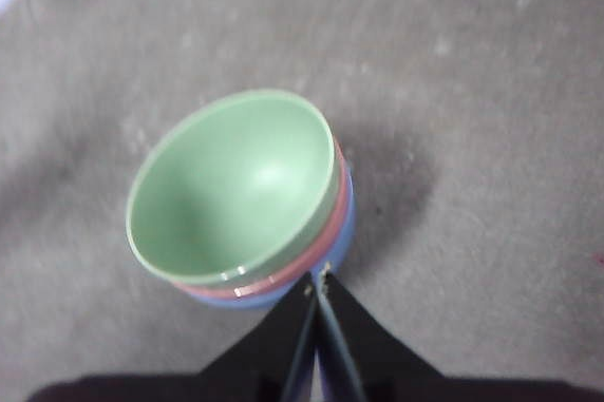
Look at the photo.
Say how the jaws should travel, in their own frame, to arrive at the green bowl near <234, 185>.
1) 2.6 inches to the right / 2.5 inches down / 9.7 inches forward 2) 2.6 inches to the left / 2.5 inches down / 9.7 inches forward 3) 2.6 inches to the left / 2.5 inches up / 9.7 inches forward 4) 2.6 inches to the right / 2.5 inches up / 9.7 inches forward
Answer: 2
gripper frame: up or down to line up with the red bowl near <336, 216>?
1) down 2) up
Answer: 1
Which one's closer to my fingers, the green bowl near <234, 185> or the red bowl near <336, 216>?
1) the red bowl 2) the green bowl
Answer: 1
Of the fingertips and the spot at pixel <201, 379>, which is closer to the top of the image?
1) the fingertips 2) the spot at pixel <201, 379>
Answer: 1
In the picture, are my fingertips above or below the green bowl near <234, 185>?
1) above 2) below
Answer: 2
